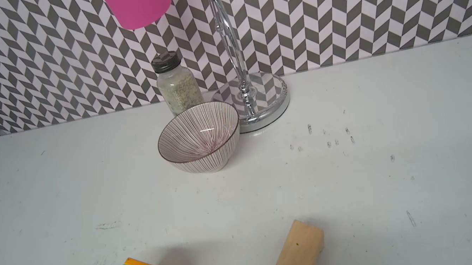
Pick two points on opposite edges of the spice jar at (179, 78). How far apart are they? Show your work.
True span ≈ 5.6 cm
Opposite edges: (159, 88), (191, 73)
Span in the image = √((191 − 159)² + (88 − 73)²) = 35 px
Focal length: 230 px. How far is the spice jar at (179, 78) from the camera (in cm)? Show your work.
Depth = focal length × true span ÷ span in the image = 230 × 5.6 ÷ 35 = 36.8 cm
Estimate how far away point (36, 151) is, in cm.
50.2
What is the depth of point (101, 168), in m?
0.409
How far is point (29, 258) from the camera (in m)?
0.316
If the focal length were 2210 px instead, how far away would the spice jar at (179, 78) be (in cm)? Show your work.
Depth = focal length × true span ÷ span in the image = 2210 × 5.6 ÷ 35 = 353.6 cm
